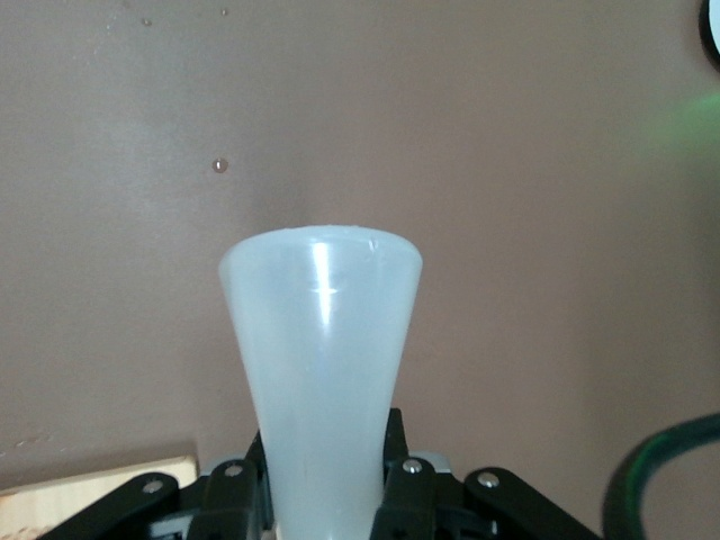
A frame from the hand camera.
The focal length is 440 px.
Question: Camera-to-sauce at 323,371 range (inches)? Number only.
Answer: 4.6

Question: Say how far the sauce at 323,371 is from the surface at 208,116. (in inches) Number only.
Answer: 10.9

Question: What is the Euclidean distance between the surface at 280,20 and the surface at 305,186 (inches)? Number only.
Answer: 5.4

